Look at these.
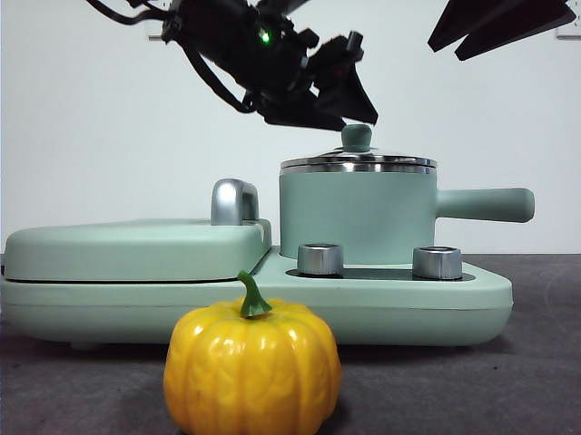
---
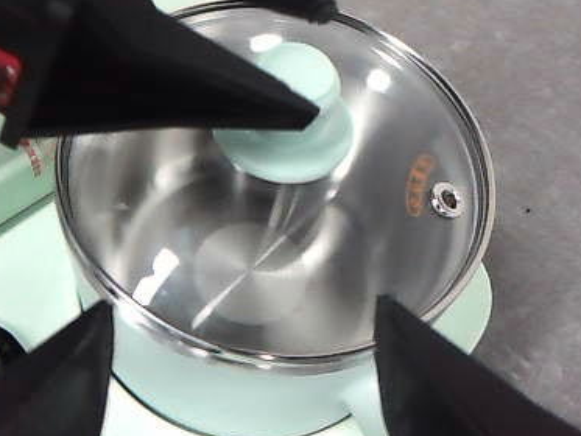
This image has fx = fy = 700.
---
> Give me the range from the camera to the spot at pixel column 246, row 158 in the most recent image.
Looks like 227 mm.
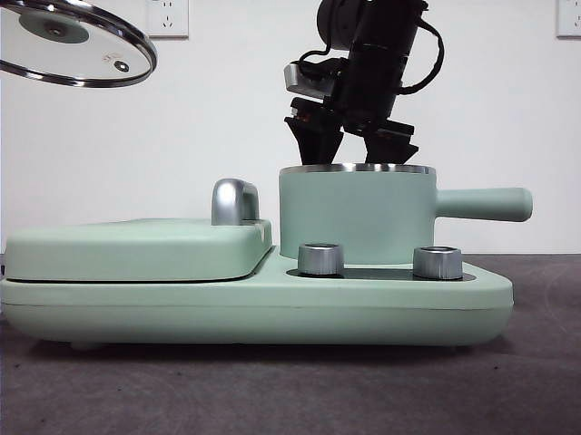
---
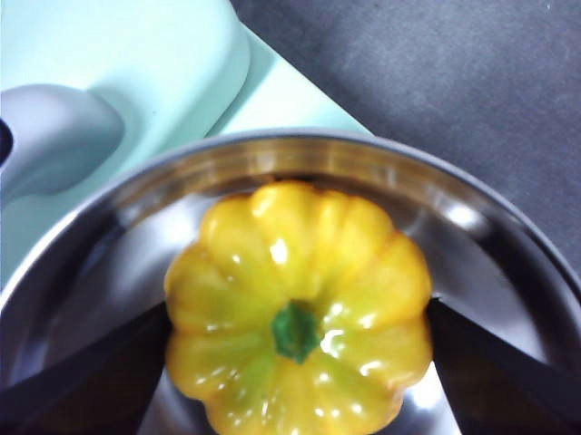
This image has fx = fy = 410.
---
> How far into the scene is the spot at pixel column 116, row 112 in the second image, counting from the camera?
The depth is 183 mm.
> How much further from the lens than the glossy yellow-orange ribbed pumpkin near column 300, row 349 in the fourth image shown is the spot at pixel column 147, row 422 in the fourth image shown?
That's about 51 mm.
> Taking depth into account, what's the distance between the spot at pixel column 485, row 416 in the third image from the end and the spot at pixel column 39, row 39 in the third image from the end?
Somewhere around 121 mm.
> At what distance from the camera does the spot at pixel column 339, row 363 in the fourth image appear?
Looks like 95 mm.
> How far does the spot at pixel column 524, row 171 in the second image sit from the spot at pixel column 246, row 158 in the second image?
Estimated: 282 mm.
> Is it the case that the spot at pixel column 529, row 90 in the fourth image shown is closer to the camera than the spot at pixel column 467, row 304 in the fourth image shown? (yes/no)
No.
